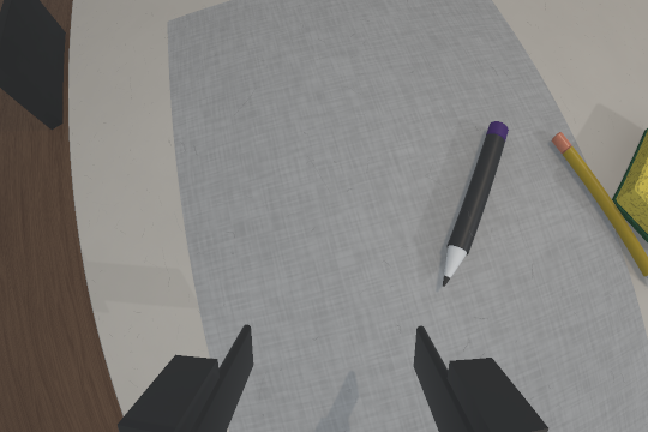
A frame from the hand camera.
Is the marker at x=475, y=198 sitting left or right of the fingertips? right
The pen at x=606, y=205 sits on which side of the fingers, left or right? right
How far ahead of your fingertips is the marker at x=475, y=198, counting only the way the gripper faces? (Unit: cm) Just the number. 7.6
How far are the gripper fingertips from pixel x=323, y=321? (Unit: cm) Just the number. 6.7
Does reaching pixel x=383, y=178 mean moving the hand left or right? right
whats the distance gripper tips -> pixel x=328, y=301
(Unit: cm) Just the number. 6.9
